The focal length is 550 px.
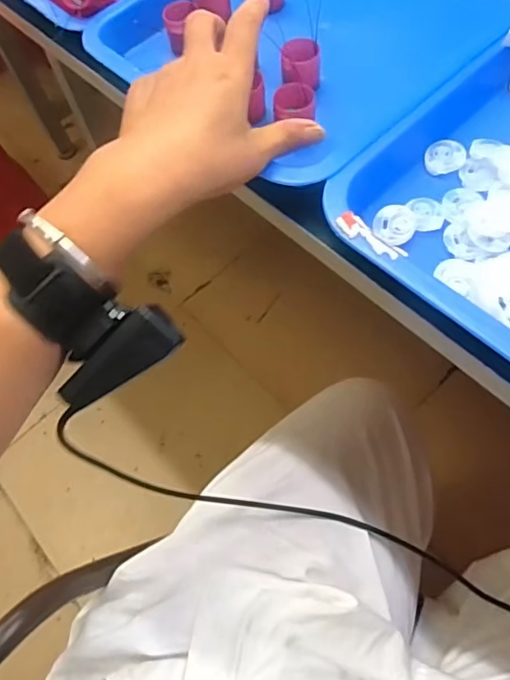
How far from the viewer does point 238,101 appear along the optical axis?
0.30 meters

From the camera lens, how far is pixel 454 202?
358 millimetres

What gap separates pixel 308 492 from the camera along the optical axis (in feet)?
1.65

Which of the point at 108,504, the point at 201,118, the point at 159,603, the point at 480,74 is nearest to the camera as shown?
the point at 201,118

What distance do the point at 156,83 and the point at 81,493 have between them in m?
0.92

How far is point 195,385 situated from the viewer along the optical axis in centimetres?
110.6

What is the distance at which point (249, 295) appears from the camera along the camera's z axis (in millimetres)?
1225

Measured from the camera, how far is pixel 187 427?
1.09 meters

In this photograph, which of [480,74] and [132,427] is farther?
[132,427]

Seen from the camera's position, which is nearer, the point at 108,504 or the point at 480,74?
the point at 480,74

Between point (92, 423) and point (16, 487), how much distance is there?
197mm

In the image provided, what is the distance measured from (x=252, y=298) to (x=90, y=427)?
1.432ft

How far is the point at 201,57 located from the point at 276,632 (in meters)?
0.41

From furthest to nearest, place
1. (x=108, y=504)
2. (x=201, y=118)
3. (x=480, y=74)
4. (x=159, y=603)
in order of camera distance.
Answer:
(x=108, y=504) > (x=159, y=603) > (x=480, y=74) > (x=201, y=118)

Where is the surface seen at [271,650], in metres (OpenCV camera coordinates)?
(0.011, 0.229, 0.421)

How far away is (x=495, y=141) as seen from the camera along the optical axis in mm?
372

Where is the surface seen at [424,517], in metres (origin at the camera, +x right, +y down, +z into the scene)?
(0.173, 0.181, 0.581)

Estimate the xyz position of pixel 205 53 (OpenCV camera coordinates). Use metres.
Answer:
(-0.030, -0.170, 0.317)

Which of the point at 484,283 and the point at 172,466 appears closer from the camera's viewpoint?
the point at 484,283

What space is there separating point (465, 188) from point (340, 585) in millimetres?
336

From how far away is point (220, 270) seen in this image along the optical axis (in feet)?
4.23

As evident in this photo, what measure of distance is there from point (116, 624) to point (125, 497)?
598 mm

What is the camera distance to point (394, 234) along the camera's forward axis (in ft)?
1.15
